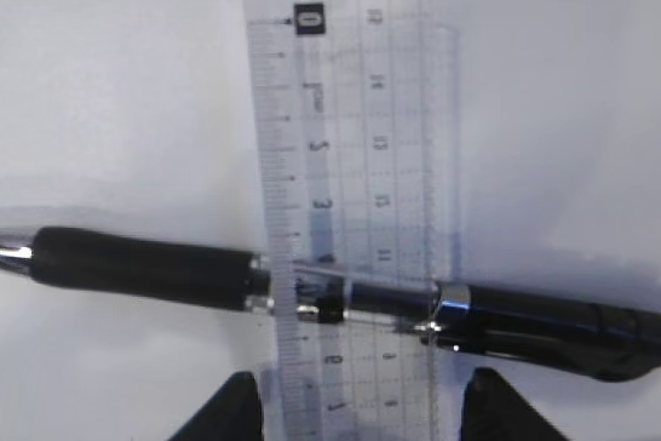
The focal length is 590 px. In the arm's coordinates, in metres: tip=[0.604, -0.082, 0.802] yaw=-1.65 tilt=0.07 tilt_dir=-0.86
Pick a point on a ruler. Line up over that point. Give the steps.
Ruler: pixel (343, 67)
Where the gripper would land: (359, 384)
Error right in the image ≈ -0.002 m
Error up in the image ≈ 0.061 m
Image right, in the arm's axes = (cos(yaw), sin(yaw)) = (cos(-1.65), sin(-1.65)) = (-0.079, -0.997)
Image up, in the arm's axes = (-sin(yaw), cos(yaw)) = (0.997, -0.079)
Move = error right × image right + error up × image up = -0.002 × (-0.079, -0.997) + 0.061 × (0.997, -0.079) = (0.061, -0.003) m
New position = tip + move = (0.604, -0.082) + (0.061, -0.003) = (0.665, -0.085) m
Distance to move = √(0.061² + (-0.003)²) = 0.061 m
Lined up already (within 0.02 m)? 0.061 ≥ 0.02, so no
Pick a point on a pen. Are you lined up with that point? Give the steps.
Pen: pixel (598, 341)
Where the gripper would land: (359, 384)
Error right in the image ≈ 0.048 m
Error up in the image ≈ 0.009 m
Image right, in the arm's axes = (cos(yaw), sin(yaw)) = (cos(-1.65), sin(-1.65)) = (-0.079, -0.997)
Image up, in the arm's axes = (-sin(yaw), cos(yaw)) = (0.997, -0.079)
Move = error right × image right + error up × image up = 0.048 × (-0.079, -0.997) + 0.009 × (0.997, -0.079) = (0.005, -0.049) m
New position = tip + move = (0.604, -0.082) + (0.005, -0.049) = (0.609, -0.131) m
Distance to move = √(0.005² + (-0.049)²) = 0.049 m
Lined up (within 0.02 m)? 0.049 ≥ 0.02, so no
